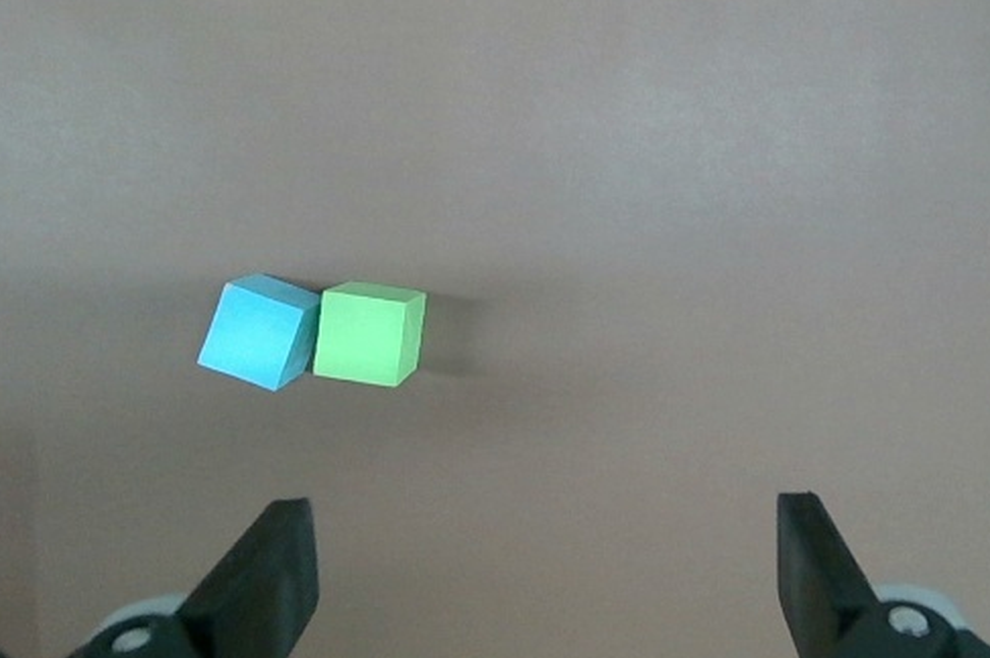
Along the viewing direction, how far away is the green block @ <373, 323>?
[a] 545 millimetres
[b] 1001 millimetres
[a] 545 millimetres
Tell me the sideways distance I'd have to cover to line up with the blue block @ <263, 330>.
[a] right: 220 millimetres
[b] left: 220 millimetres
[b] left: 220 millimetres
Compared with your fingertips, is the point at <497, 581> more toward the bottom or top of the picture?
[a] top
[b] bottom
[b] bottom
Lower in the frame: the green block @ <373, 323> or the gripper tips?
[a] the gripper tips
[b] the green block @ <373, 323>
[a] the gripper tips
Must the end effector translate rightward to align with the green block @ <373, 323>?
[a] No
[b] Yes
[a] No
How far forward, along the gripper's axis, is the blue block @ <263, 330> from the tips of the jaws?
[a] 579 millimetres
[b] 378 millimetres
[b] 378 millimetres
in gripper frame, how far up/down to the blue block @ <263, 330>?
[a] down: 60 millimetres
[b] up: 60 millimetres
[a] down: 60 millimetres
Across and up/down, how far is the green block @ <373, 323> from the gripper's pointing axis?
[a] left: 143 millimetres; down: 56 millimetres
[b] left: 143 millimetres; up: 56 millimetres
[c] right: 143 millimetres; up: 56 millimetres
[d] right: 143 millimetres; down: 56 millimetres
[a] left: 143 millimetres; down: 56 millimetres
